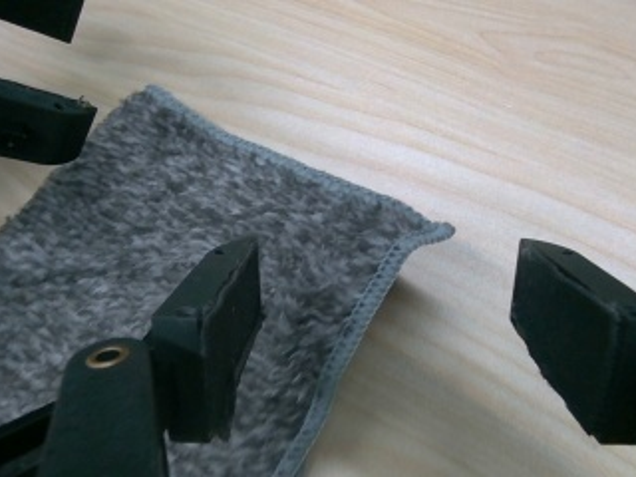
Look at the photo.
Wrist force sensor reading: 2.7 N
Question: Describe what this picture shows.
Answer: A grey fuzzy cloth with a stitched edge lies on a pale wood-grain surface, with dark gripper fingers around the edges of the view.

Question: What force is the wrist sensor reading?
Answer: The wrist force sensor reads 2.7 N.

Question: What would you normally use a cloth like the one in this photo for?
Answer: Wiping or drying things

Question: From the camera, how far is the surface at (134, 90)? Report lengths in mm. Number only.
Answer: 212

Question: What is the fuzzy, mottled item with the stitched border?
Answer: A cloth or towel

